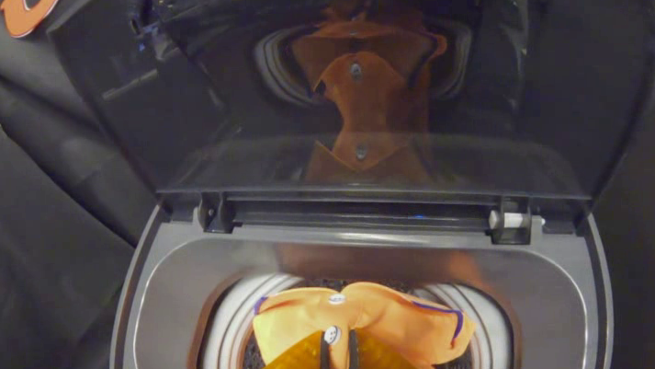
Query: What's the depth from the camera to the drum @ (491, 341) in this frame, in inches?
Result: 5.7
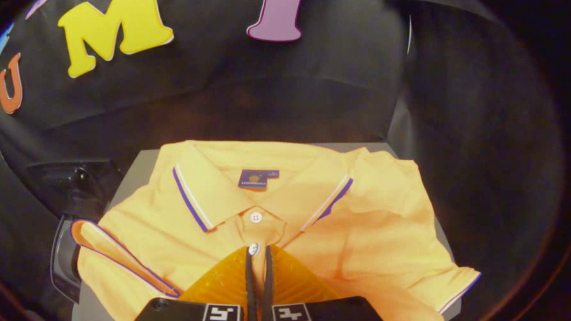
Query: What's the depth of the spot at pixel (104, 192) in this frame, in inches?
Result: 11.0
